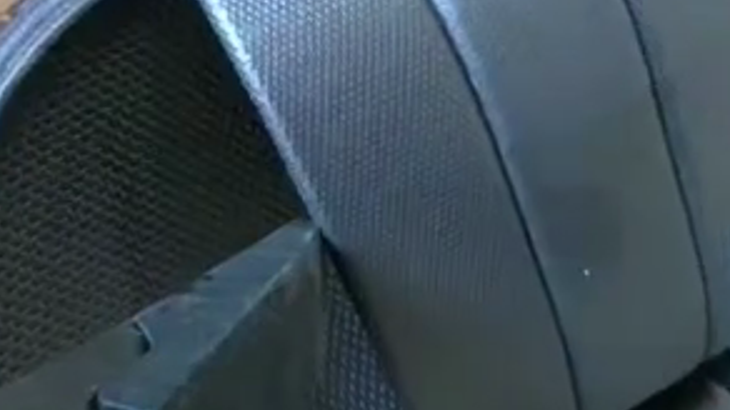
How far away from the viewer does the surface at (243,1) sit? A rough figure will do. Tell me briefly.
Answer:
The estimated depth of the surface at (243,1) from the camera is 11 centimetres.
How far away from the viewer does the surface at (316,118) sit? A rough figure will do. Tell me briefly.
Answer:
The estimated depth of the surface at (316,118) from the camera is 11 centimetres.
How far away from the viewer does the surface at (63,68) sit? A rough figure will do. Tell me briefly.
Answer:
The estimated depth of the surface at (63,68) from the camera is 11 centimetres.
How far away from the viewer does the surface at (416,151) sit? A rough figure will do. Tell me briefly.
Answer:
The estimated depth of the surface at (416,151) from the camera is 11 centimetres.
